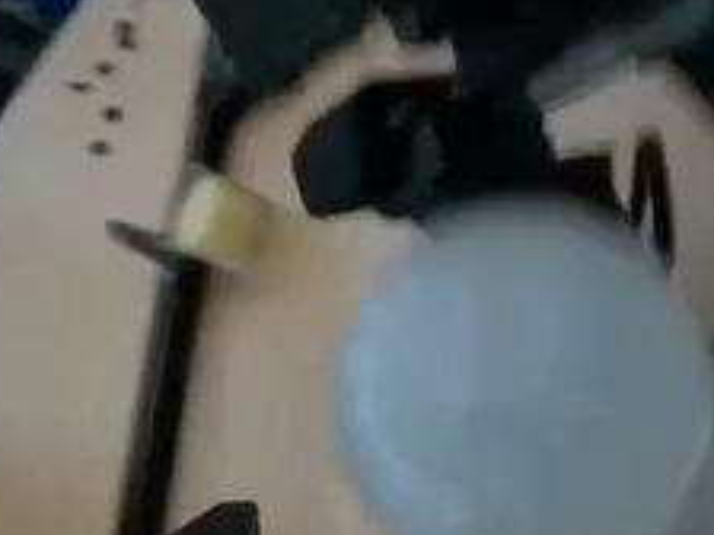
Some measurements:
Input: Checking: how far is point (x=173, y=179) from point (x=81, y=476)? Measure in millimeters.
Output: About 207 mm apart.
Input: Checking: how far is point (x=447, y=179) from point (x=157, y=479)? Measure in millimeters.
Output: About 385 mm apart.
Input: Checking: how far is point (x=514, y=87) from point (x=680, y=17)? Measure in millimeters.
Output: About 48 mm apart.
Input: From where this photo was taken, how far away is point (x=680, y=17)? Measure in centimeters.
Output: About 18.9 cm.
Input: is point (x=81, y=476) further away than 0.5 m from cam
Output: yes
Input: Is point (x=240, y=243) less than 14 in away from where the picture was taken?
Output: no
